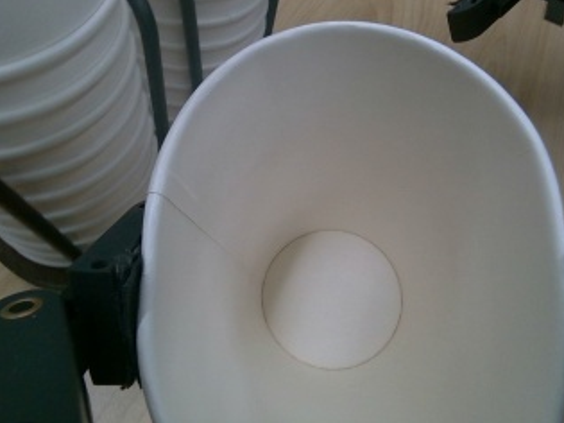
Relative to the camera, is the spot at pixel (332,276) farther off than the spot at pixel (47,144)? True or false?
True
Hey, which is nearer the camera, the spot at pixel (543,129) or the spot at pixel (486,341)? Tell me briefly.
That's the spot at pixel (486,341).
At what distance from the camera does the spot at pixel (448,115) appear? Tell me briefly.
About 86 mm from the camera.
Which is nearer to us in this shot, the spot at pixel (29,267) or the spot at pixel (520,377)? Tell me briefly.
The spot at pixel (520,377) is the nearer one.
I'm wondering how far the spot at pixel (486,341) is from the spot at pixel (332,276). Tell me briefly.
68 mm or so.
Work out how far the spot at pixel (543,129) is from the spot at pixel (448,115). Tell me briefly.
Just about 306 mm.
